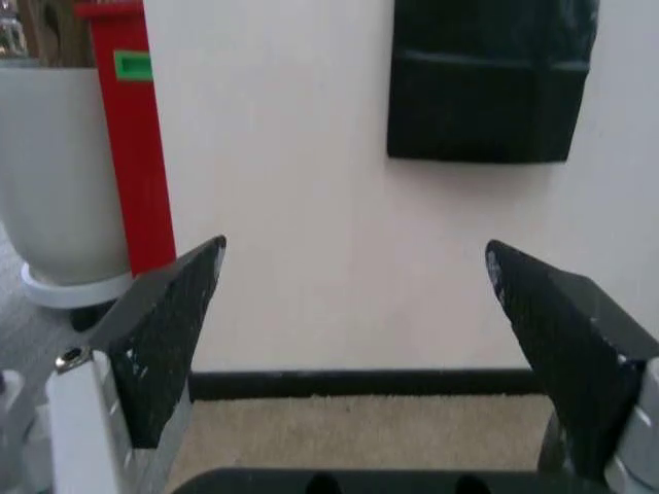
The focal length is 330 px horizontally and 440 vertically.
Q: Please report the distance between the lens and pixel [307, 265].
A: 64.8 cm.
Q: I'd like the distance from the camera to pixel [397, 390].
A: 74.8 cm.
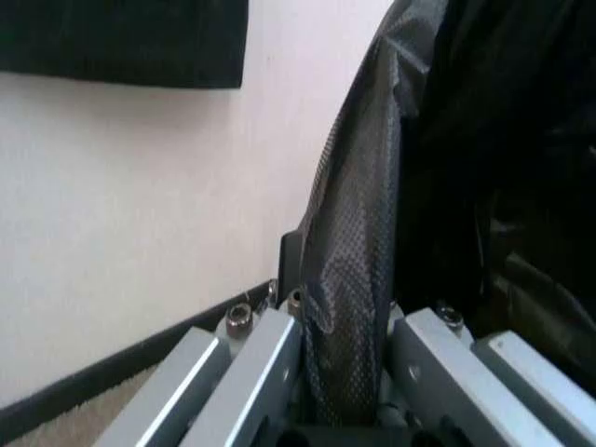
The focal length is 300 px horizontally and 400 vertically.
Q: Please report the distance between the lens and pixel [159, 61].
A: 37.2 cm.
Q: I'd like the distance from the camera to pixel [267, 96].
A: 55.1 cm.
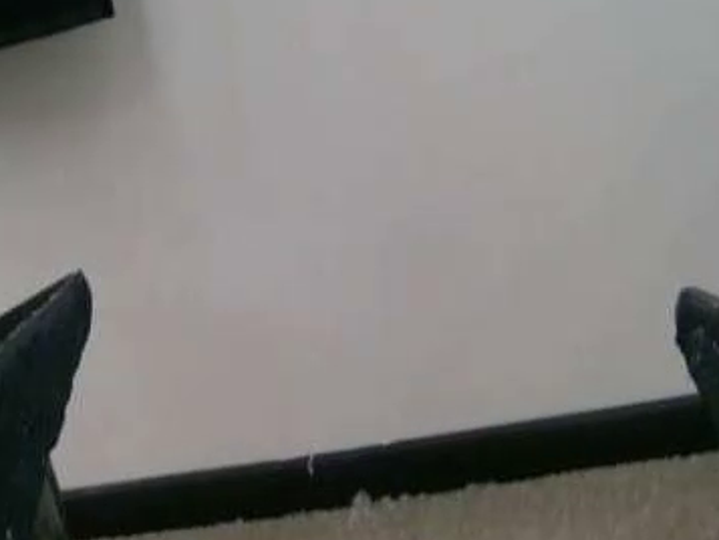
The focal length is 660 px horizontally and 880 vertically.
Q: Please report the distance between the lens and pixel [486, 117].
A: 53.7 cm.
Q: I'd like the distance from the camera to pixel [278, 180].
A: 55.0 cm.
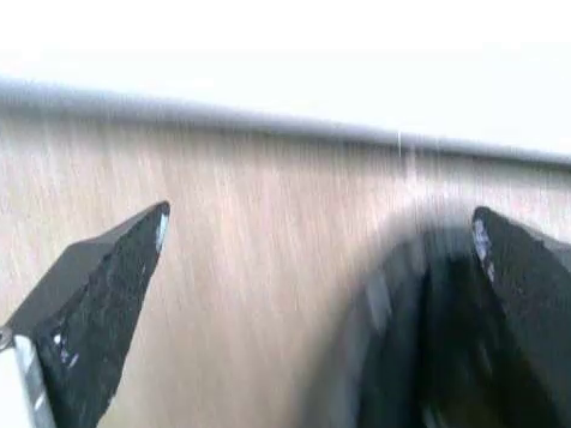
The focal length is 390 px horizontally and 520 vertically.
Q: Please report the distance between the lens and pixel [490, 56].
A: 55.6 cm.
Q: I'd like the distance from the camera to pixel [251, 210].
A: 53.9 cm.
